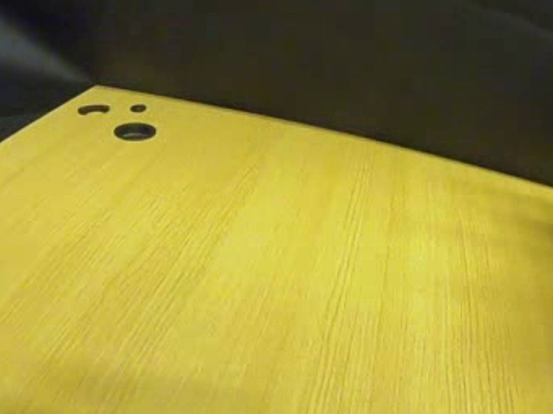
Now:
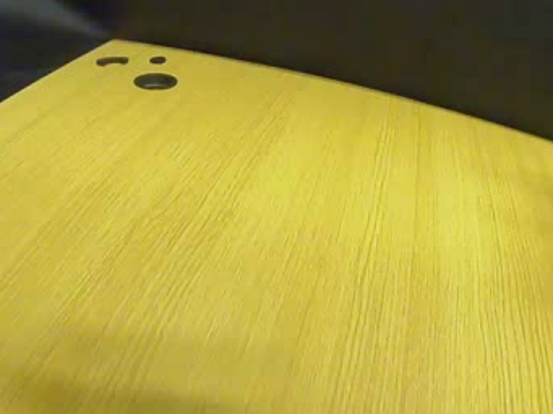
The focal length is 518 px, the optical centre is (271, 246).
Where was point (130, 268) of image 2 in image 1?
[109, 320]
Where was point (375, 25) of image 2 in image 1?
[350, 70]
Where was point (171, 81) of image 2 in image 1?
[150, 131]
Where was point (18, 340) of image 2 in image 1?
[4, 389]
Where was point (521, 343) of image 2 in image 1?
[489, 386]
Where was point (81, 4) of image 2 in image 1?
[62, 51]
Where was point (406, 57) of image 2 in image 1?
[381, 101]
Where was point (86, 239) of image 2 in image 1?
[67, 291]
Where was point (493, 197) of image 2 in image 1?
[467, 239]
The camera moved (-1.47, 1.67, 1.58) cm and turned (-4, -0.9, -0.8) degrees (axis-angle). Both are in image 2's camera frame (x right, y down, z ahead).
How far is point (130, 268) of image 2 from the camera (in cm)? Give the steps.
Match in image 1: (109, 320)
Lens distortion: too large to triangulate
Depth ≈ 34.3 cm
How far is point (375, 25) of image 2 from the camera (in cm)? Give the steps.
Match in image 1: (350, 70)
Lens distortion: too large to triangulate
Depth ≈ 56.7 cm
